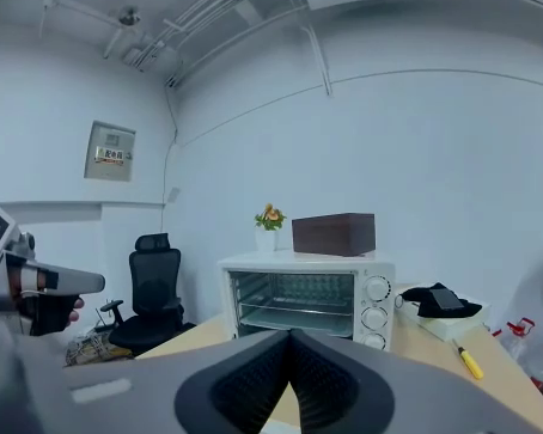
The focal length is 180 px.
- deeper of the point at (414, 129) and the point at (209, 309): The point at (209, 309)
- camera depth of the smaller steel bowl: No smaller steel bowl in view
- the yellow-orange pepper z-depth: No yellow-orange pepper visible
